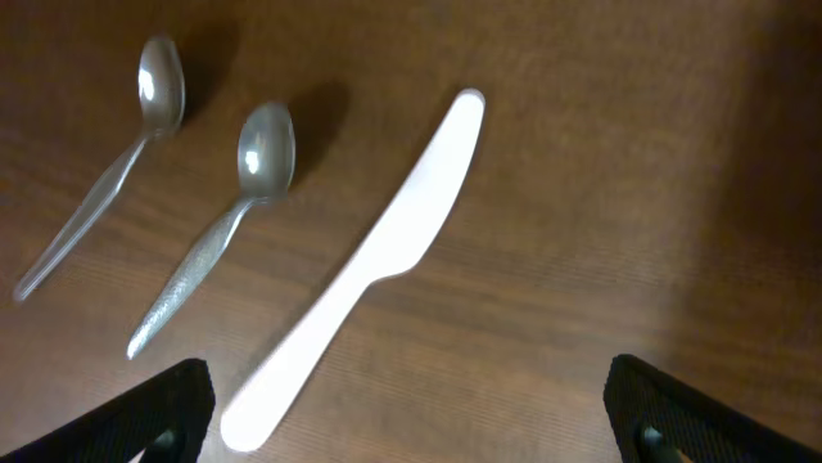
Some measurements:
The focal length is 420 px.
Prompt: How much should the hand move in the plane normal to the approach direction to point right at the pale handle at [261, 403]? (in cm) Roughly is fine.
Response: left by 6 cm, down by 7 cm

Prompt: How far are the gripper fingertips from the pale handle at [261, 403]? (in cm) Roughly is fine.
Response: 11 cm

